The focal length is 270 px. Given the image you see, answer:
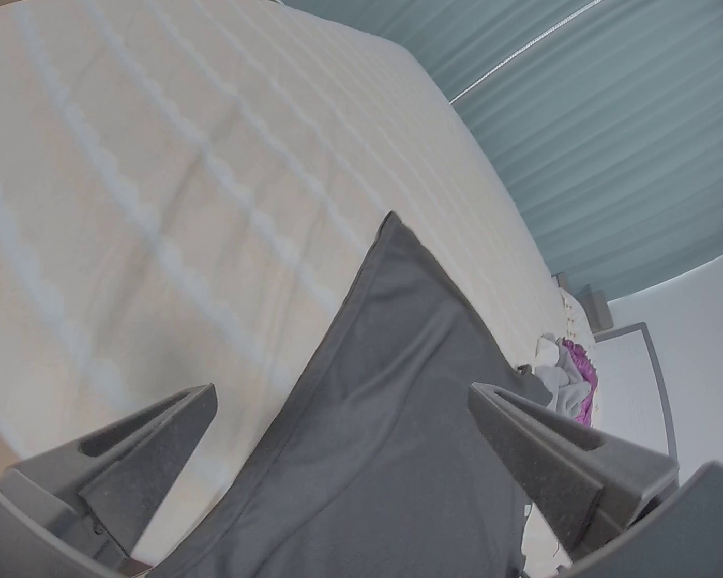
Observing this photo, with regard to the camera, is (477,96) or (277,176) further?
(477,96)

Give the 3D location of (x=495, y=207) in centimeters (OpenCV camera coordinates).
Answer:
(44.7, -26.0, 81.4)

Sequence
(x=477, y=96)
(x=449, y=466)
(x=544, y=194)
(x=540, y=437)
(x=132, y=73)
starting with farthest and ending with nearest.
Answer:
(x=544, y=194), (x=477, y=96), (x=449, y=466), (x=132, y=73), (x=540, y=437)

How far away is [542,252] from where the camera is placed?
1591mm

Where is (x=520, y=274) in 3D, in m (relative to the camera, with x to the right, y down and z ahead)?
(0.483, -0.037, 0.757)

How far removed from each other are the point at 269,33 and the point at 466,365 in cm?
57.5

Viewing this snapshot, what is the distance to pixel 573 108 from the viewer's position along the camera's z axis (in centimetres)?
99.1

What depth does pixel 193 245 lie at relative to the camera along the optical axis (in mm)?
160

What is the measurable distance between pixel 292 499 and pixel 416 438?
13.9 cm

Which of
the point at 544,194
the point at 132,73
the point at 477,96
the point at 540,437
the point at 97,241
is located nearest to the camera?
the point at 540,437

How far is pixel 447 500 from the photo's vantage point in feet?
0.859

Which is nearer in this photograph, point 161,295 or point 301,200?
point 161,295

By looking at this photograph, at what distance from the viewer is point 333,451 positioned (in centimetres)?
18.8

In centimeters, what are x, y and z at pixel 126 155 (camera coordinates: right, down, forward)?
(-16.5, -9.1, 13.4)

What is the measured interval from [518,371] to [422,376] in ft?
1.069

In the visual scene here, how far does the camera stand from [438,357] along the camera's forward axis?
12.37 inches

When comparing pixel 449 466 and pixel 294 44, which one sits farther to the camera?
pixel 294 44

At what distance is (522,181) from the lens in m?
1.355

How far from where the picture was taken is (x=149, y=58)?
153 millimetres

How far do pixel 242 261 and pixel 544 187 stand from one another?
1715mm

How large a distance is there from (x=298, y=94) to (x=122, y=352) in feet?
1.112

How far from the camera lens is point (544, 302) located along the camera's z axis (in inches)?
36.83

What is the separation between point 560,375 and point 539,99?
1336 millimetres
